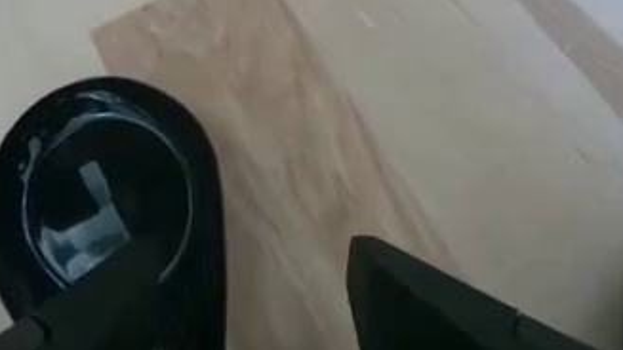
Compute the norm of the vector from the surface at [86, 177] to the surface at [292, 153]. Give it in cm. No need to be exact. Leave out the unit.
4
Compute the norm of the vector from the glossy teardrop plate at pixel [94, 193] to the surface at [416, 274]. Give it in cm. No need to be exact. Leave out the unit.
7
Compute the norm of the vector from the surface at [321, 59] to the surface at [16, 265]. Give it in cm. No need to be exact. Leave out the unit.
8
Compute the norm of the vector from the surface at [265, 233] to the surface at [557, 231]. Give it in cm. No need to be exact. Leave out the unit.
6
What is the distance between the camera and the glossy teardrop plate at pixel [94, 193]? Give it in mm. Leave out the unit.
124
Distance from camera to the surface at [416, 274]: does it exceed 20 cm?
No.
